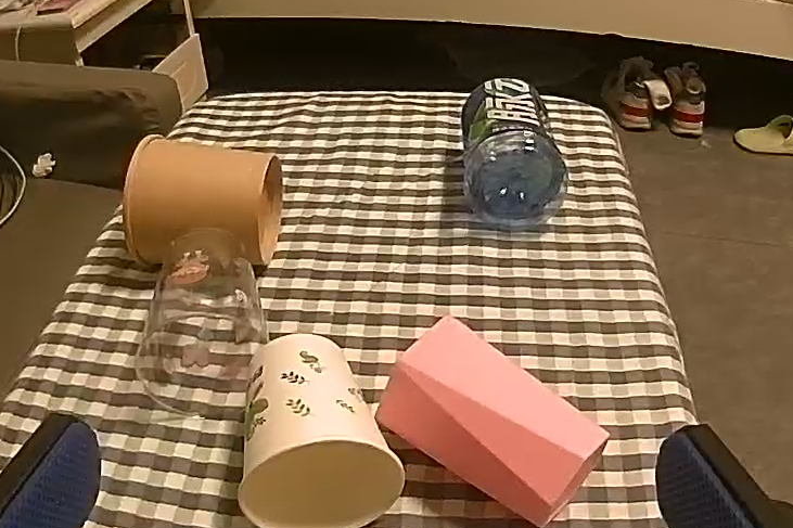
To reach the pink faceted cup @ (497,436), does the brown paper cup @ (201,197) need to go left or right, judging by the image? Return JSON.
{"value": "right"}
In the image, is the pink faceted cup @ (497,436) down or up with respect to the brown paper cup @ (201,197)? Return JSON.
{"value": "down"}
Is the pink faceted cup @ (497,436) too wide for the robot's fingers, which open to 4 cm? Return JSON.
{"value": true}
